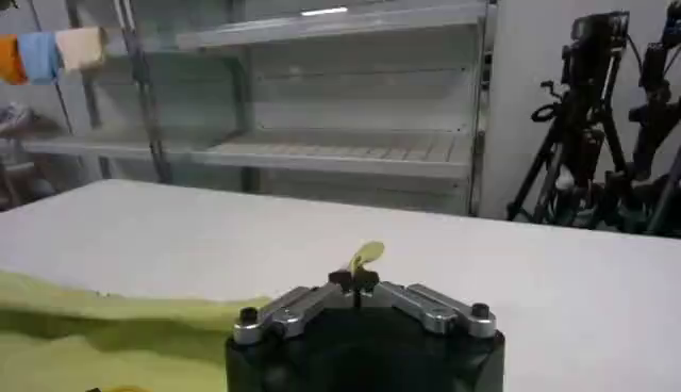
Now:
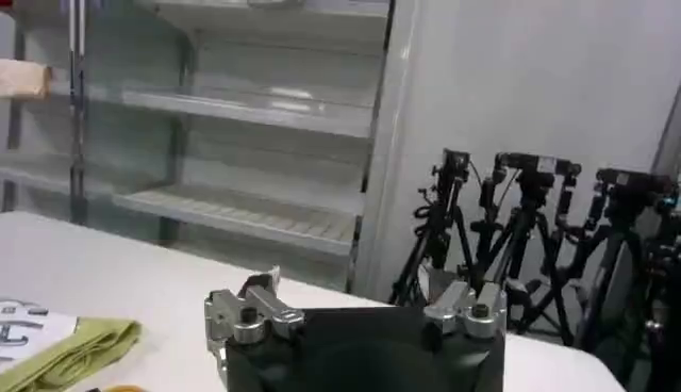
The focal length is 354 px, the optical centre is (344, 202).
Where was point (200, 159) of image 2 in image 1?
[270, 101]
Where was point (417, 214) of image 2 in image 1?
[537, 117]
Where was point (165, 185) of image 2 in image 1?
[240, 135]
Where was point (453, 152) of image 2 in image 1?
[607, 15]
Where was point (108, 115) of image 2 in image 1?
[167, 67]
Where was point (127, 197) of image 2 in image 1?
[205, 153]
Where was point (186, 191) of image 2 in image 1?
[263, 136]
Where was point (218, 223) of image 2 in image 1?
[305, 164]
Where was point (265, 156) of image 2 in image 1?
[338, 82]
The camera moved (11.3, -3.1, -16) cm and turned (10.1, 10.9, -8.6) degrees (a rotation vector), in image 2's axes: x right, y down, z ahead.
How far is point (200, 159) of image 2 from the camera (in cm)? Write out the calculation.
Match in image 1: (270, 101)
Lens distortion: small
With the camera's turn undone = (270, 101) rotated by (-10.1, -10.9, 8.6) degrees = (212, 147)
Disparity in x = 212 - 200 = 12 px
Pixels from centre = 212 - 344 = -132 px
Depth = (focal length * move right - pixels from centre * move ahead) / disparity = (354 * 11.3 - (-132) * (-16)) / 12 = (4000.2 - 2112) / 12 = 1888.2 / 12 = 157.3 cm
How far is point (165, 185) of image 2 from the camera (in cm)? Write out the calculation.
Match in image 1: (240, 135)
Lens distortion: small
With the camera's turn undone = (240, 135) rotated by (-10.1, -10.9, 8.6) degrees = (172, 175)
Disparity in y = 175 - 185 = -10 px
Pixels from centre = 175 - 202 = -27 px
Depth = (focal length * move down - pixels from centre * move ahead) / disparity = (354 * (-3.1) - (-27) * (-16)) / (-10) = (-1097.4 - 432) / (-10) = -1529.4 / (-10) = 152.9 cm
